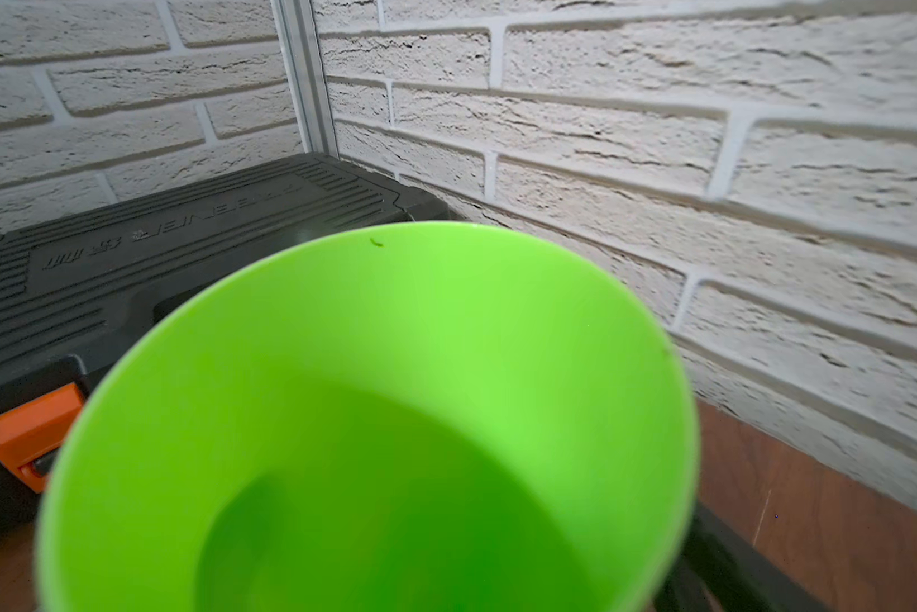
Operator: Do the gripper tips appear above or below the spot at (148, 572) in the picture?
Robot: above
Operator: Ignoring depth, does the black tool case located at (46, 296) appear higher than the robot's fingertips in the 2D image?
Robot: yes
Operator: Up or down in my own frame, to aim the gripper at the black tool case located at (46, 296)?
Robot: down
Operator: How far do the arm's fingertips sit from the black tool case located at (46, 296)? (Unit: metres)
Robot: approx. 0.321 m
